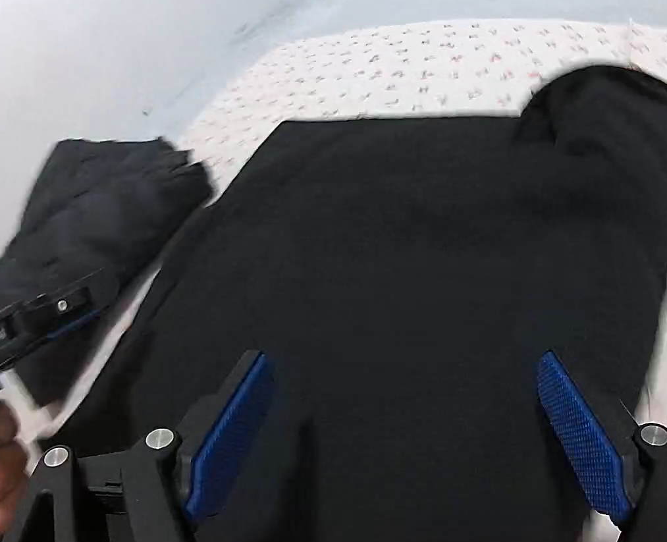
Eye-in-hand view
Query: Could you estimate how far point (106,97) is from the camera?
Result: About 115.8 centimeters
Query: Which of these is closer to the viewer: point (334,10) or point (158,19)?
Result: Point (334,10)
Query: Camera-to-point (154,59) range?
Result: About 124.1 centimeters
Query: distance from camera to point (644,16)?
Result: About 37.7 centimeters
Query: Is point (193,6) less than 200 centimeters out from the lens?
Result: Yes
